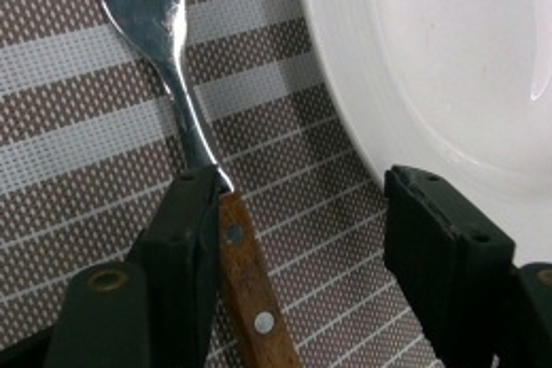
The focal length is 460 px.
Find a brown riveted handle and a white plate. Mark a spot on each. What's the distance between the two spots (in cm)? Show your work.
Brown riveted handle: pixel (270, 358), depth ≈ 13.1 cm
White plate: pixel (502, 28), depth ≈ 18.8 cm
Offset in the image plane ≈ 14.7 cm
Depth offset = 18.8 − 13.1 = 5.7 cm
Distance = √(offset in the image plane² + depth offset²) = √(14.7² + 5.7²) = 15.8 cm
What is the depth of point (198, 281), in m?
0.073
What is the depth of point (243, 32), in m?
0.140
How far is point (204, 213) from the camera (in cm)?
8.1
